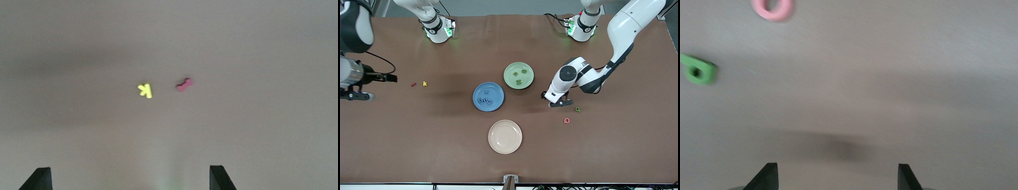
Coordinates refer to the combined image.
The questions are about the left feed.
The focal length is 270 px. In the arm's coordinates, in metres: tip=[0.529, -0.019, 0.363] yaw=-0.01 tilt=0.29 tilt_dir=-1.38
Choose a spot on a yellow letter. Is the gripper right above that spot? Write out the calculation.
Yellow letter: pixel (145, 90)
Where the gripper would land: (128, 28)
Gap right in the picture ≈ 0.029 m
Gap up in the picture ≈ -0.132 m
Picture right, in the arm's axes = (cos(yaw), sin(yaw)) = (cos(-0.01), sin(-0.01)) = (1.000, -0.010)
Picture up, in the arm's axes = (-sin(yaw), cos(yaw)) = (0.010, 1.000)
Move = gap right * picture right + gap up * picture up = 0.029 * (1.000, -0.010) + (-0.132) * (0.010, 1.000) = (0.028, -0.132) m
Goal = tip + move = (0.529, -0.019) + (0.028, -0.132) = (0.557, -0.151) m
Distance to move = sqrt(0.028^2 + (-0.132)^2) = 0.135 m
Lined up (within 0.02 m)? 0.135 >= 0.02, so no
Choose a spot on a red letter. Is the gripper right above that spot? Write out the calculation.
Red letter: pixel (185, 84)
Where the gripper would land: (128, 28)
Gap right in the picture ≈ 0.113 m
Gap up in the picture ≈ -0.123 m
Picture right, in the arm's axes = (cos(yaw), sin(yaw)) = (cos(-0.01), sin(-0.01)) = (1.000, -0.010)
Picture up, in the arm's axes = (-sin(yaw), cos(yaw)) = (0.010, 1.000)
Move = gap right * picture right + gap up * picture up = 0.113 * (1.000, -0.010) + (-0.123) * (0.010, 1.000) = (0.112, -0.124) m
Goal = tip + move = (0.529, -0.019) + (0.112, -0.124) = (0.641, -0.143) m
Distance to move = sqrt(0.112^2 + (-0.124)^2) = 0.167 m
Lined up (within 0.02 m)? 0.167 >= 0.02, so no
